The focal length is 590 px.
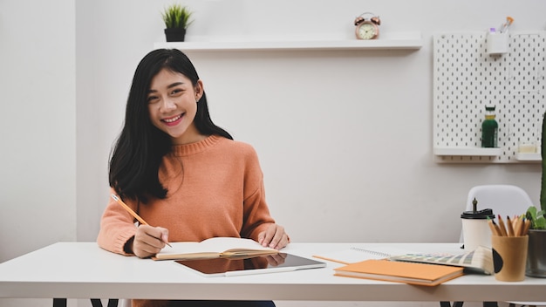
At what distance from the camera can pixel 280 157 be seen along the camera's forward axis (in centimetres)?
321

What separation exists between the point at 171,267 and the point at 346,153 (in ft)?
6.27

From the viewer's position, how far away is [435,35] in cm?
312

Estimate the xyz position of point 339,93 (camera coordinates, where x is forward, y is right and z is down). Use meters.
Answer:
(3.18, 0.36, -0.32)

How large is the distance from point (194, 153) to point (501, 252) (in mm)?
1057

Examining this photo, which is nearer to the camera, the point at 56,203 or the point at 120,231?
the point at 120,231

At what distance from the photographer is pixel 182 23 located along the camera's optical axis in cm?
315

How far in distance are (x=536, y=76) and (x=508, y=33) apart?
0.27 m

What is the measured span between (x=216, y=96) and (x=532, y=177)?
5.69ft

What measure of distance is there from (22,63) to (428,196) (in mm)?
2216

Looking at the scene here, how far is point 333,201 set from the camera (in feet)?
10.5

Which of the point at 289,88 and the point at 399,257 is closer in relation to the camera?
the point at 399,257

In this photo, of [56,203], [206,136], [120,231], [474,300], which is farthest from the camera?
[56,203]

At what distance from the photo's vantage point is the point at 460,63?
3.13 metres

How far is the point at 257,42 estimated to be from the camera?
122 inches

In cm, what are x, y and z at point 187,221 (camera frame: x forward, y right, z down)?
(185, -27, 21)

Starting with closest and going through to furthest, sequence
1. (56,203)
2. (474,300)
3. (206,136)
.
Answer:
1. (474,300)
2. (206,136)
3. (56,203)

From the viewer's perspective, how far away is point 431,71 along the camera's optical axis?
3.16m

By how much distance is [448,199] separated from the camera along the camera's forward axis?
3.17 m

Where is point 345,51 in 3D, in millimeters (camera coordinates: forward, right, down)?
(3170, 389, -542)

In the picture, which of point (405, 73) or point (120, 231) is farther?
point (405, 73)

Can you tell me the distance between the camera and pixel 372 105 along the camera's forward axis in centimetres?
318

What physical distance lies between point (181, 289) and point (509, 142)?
94.3 inches
